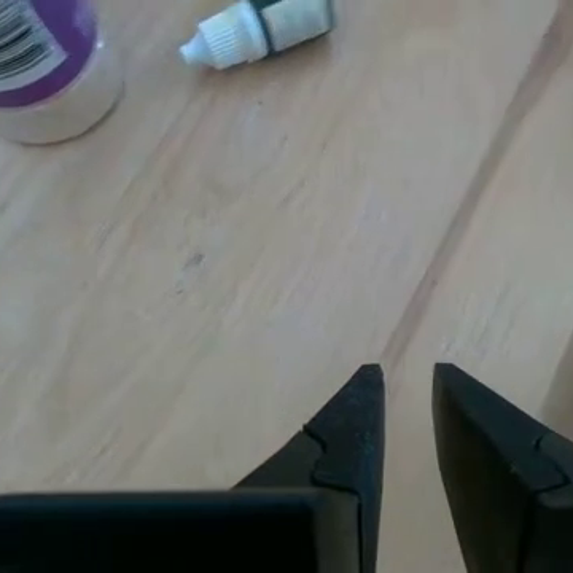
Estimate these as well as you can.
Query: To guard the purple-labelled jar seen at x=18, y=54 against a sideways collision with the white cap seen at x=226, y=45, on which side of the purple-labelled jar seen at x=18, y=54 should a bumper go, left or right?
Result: right
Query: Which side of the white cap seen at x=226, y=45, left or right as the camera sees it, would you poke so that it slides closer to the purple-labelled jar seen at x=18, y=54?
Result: right
